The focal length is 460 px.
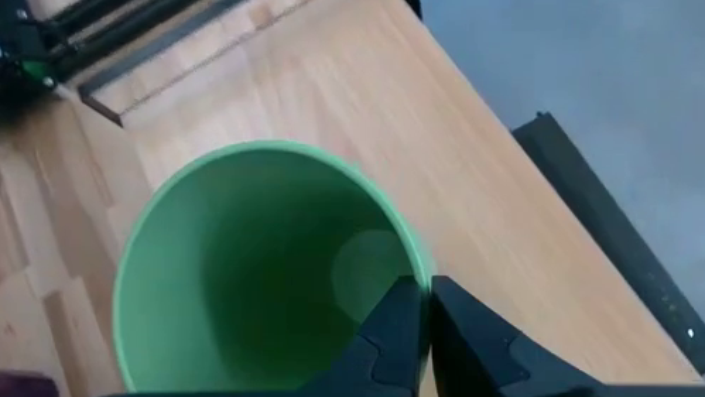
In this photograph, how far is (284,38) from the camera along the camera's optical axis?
0.300 meters

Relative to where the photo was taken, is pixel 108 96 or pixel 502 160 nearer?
pixel 502 160

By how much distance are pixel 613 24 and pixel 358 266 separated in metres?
1.397

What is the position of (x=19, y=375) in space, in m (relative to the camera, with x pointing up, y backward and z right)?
(-0.151, -0.400, -0.283)

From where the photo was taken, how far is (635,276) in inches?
24.71

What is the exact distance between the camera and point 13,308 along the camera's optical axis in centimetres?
45.3

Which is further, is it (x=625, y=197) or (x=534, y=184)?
(x=625, y=197)

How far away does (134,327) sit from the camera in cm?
11.2

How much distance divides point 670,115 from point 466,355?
1.360 m

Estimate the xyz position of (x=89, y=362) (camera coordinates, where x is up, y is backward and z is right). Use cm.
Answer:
(-14.8, -41.9, -23.5)

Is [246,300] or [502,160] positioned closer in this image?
[246,300]

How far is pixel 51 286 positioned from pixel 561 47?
51.04 inches

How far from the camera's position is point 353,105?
0.902 feet

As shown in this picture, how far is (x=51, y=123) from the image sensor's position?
51.5 centimetres

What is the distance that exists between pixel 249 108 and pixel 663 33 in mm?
1357

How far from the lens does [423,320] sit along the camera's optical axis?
8.3cm

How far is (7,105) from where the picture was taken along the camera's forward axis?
51.4 cm
